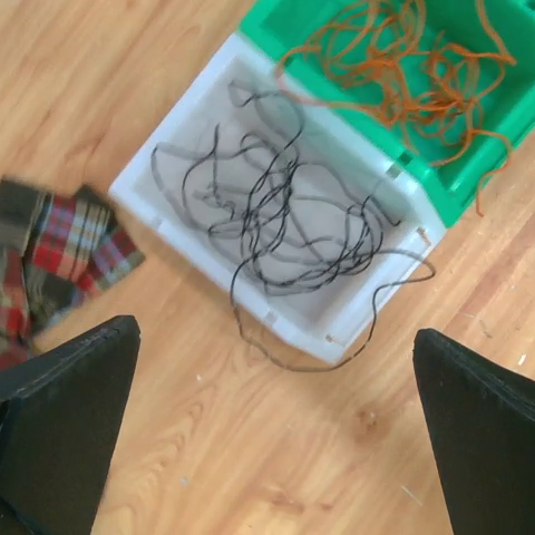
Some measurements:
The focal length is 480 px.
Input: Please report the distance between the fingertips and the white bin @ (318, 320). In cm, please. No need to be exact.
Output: ~19 cm
